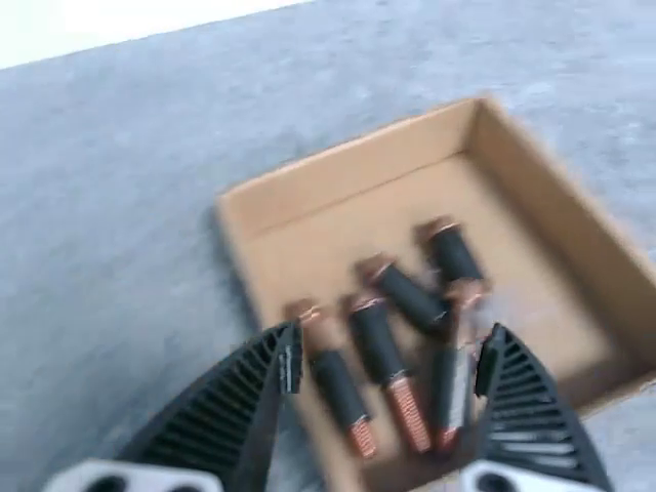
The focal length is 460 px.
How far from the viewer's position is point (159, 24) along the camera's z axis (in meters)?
0.36

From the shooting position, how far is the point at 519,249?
23.6 centimetres

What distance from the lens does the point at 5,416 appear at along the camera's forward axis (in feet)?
0.70

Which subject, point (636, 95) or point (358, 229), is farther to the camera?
point (636, 95)

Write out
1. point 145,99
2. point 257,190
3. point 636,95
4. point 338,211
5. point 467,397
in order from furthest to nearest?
point 145,99 → point 636,95 → point 338,211 → point 257,190 → point 467,397

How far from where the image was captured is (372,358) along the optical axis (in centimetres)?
20.2

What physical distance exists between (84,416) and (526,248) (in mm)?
226

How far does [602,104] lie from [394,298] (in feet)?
0.63

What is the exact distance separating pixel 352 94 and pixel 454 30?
0.10m

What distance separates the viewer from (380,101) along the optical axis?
30.4 cm

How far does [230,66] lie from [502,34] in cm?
19.6

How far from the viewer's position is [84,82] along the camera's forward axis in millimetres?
338

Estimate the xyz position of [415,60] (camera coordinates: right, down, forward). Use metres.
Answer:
(0.052, -0.129, 0.322)

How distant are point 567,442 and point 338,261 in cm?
16.7

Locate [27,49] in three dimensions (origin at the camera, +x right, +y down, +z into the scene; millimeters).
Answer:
(-239, -150, 350)

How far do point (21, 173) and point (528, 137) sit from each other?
0.997 ft

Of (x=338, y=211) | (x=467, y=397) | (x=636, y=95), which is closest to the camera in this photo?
(x=467, y=397)

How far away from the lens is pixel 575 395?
198 mm

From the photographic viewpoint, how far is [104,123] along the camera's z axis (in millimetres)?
315

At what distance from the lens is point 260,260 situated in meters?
0.24

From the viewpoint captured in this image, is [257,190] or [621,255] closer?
[621,255]

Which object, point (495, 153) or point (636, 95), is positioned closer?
point (495, 153)

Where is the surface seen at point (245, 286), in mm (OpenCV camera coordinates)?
(-50, 21, 240)
